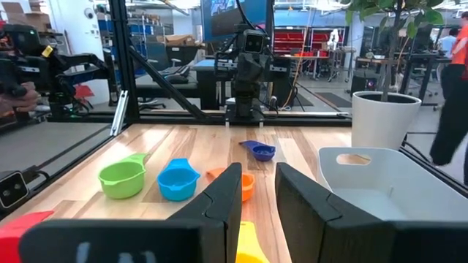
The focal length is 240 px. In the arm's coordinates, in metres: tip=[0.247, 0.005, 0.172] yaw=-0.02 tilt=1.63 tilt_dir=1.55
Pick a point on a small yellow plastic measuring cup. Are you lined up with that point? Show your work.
Small yellow plastic measuring cup: at (247, 244)
Spot straight below the gripper: below the image
Offset right in the image ≈ -0.001 m
Offset up in the image ≈ 0.107 m
Image right, in the arm's axes = (cos(yaw), sin(yaw)) = (cos(-0.02), sin(-0.02)) = (1.000, -0.020)
Image up, in the arm's axes = (-sin(yaw), cos(yaw)) = (0.020, 1.000)
Move = offset right × image right + offset up × image up = -0.001 × (1.000, -0.020) + 0.107 × (0.020, 1.000) = (0.001, 0.107) m
New position = tip + move = (0.247, 0.005) + (0.001, 0.107) = (0.248, 0.112) m
Length of the move = √(0.001² + 0.107²) = 0.107 m
Lined up (within 0.02 m)? 0.107 ≥ 0.02, so no
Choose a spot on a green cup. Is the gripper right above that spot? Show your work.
Green cup: at (122, 175)
Spot straight below the gripper: below the image
Offset right in the image ≈ -0.216 m
Offset up in the image ≈ 0.280 m
Image right, in the arm's axes = (cos(yaw), sin(yaw)) = (cos(-0.02), sin(-0.02)) = (1.000, -0.020)
Image up, in the arm's axes = (-sin(yaw), cos(yaw)) = (0.020, 1.000)
Move = offset right × image right + offset up × image up = -0.216 × (1.000, -0.020) + 0.280 × (0.020, 1.000) = (-0.210, 0.284) m
New position = tip + move = (0.247, 0.005) + (-0.210, 0.284) = (0.037, 0.289) m
Length of the move = √((-0.210)² + 0.284²) = 0.353 m
Lined up (within 0.02 m)? 0.353 ≥ 0.02, so no
